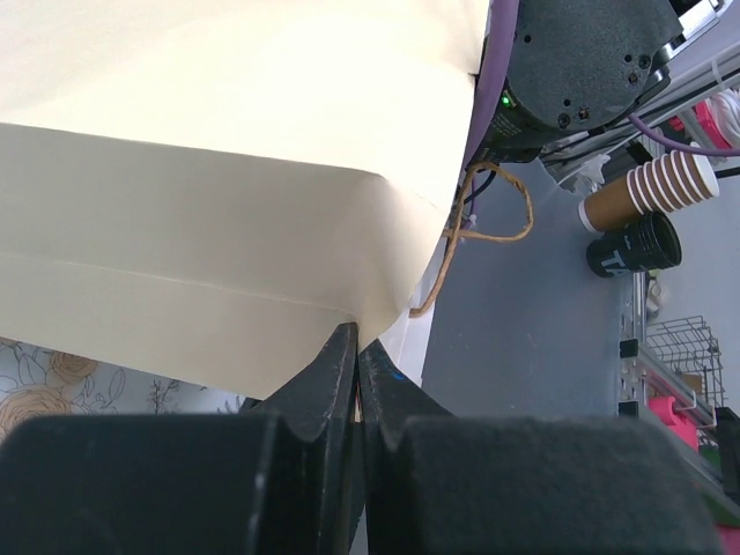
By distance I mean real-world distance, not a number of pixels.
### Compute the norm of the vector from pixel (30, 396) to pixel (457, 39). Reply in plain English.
Approximately 11.9 inches.

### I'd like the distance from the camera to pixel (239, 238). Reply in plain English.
I'd say 5.5 inches.

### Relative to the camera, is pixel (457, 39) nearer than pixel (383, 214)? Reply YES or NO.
NO

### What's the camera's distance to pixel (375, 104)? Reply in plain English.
It's 5.4 inches away.

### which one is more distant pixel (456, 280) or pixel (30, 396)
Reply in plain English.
The more distant is pixel (456, 280).

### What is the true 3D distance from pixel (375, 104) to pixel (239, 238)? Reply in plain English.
About 2.3 inches, straight-line.

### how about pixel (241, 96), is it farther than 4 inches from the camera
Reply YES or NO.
YES

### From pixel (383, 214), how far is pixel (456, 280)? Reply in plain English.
Close to 16.9 inches.

